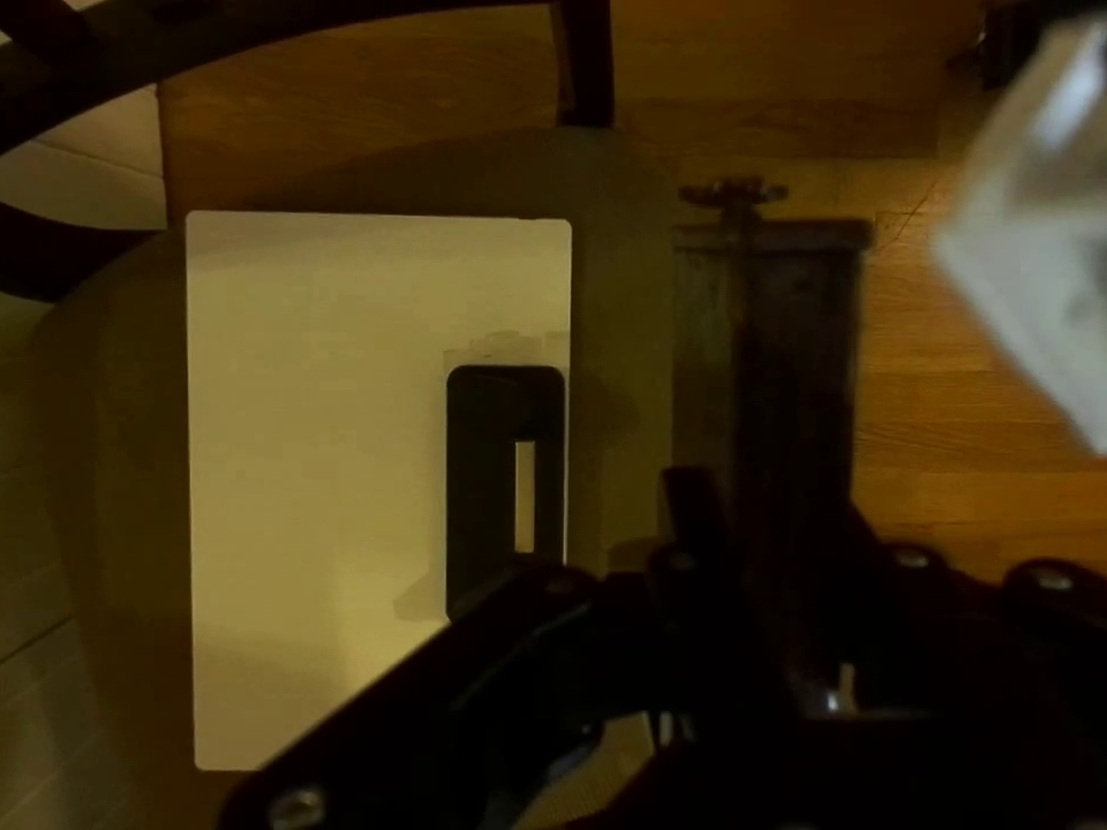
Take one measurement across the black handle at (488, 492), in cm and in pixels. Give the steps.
Real span: about 6.0 cm
Endpoints: (446, 492), (565, 492)
Apparent span = 565 - 446 = 119 px
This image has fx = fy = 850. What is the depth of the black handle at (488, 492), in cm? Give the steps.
Distance from the camera = focal length * real span / apparent span = 850 * 6.0 / 119 = 42.9 cm
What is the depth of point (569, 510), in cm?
44.8
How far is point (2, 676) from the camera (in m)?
0.61
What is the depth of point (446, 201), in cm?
43.8
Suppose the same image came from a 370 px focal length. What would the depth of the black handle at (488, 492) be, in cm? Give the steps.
Distance from the camera = focal length * real span / apparent span = 370 * 6.0 / 119 = 18.7 cm
